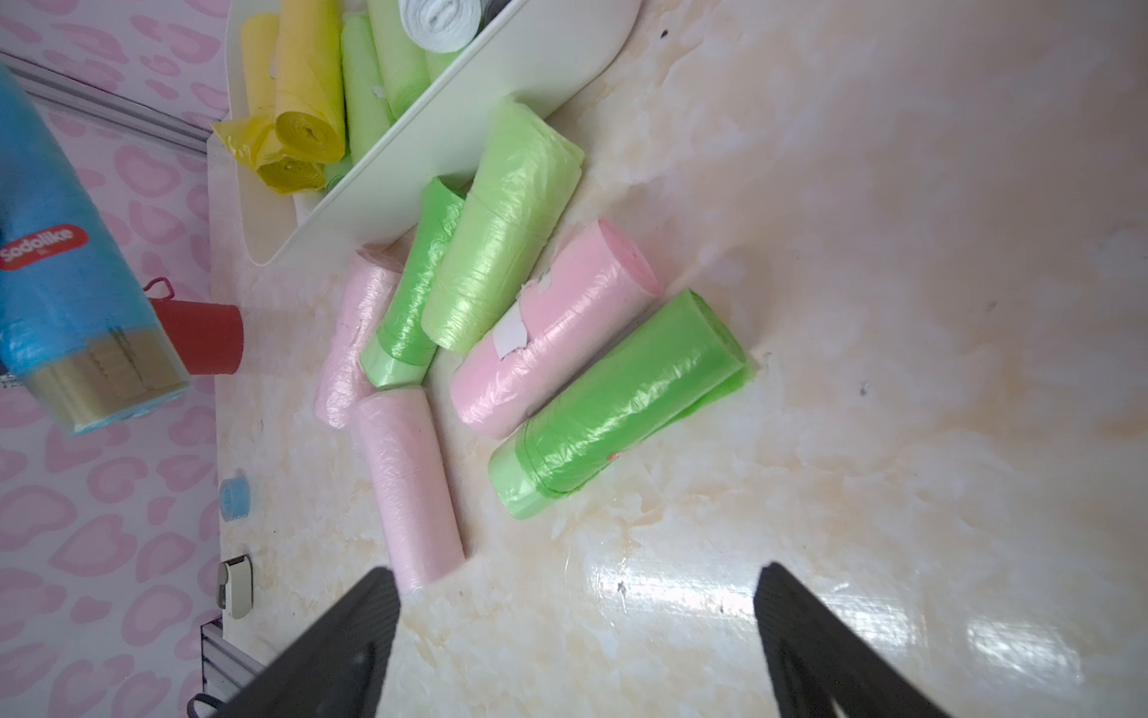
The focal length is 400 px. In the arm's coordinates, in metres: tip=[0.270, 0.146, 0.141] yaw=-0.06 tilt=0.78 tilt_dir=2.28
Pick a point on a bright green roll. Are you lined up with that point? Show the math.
Bright green roll: at (396, 357)
Spot straight below the gripper: (718, 484)
Gap right in the picture: about -0.215 m
Gap up in the picture: about 0.065 m
Picture right, in the arm's axes = (cos(yaw), sin(yaw)) = (cos(-0.06), sin(-0.06)) = (0.998, -0.060)
Picture up, in the arm's axes = (-sin(yaw), cos(yaw)) = (0.060, 0.998)
Move = gap right * picture right + gap up * picture up = -0.215 * (0.998, -0.060) + 0.065 * (0.060, 0.998) = (-0.211, 0.078) m
New position = tip + move = (0.270, 0.146) + (-0.211, 0.078) = (0.059, 0.224) m
Length of the move = sqrt((-0.211)^2 + 0.078^2) = 0.225 m
Lined up (within 0.02 m)? 0.225 >= 0.02, so no
